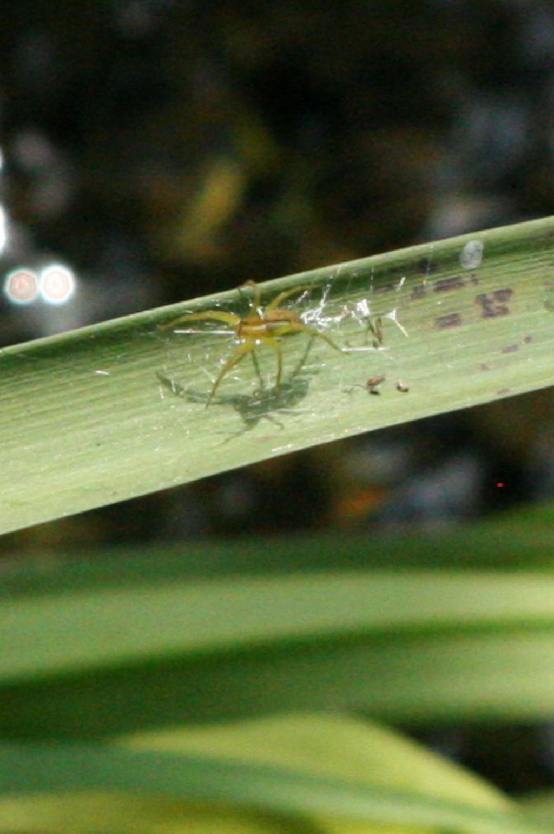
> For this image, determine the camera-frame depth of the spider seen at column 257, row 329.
Roughly 14.9 centimetres.
